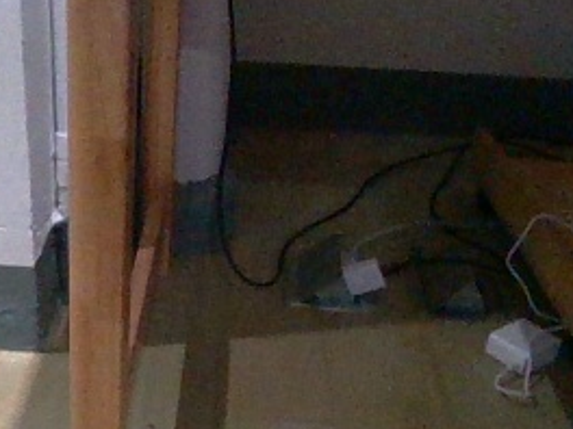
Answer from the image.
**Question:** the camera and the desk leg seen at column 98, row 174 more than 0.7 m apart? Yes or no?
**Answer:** No

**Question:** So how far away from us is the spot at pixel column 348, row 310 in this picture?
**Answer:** 1.063 m

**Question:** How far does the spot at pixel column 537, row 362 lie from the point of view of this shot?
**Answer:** 0.992 m

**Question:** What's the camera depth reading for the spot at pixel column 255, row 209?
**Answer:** 1.264 m

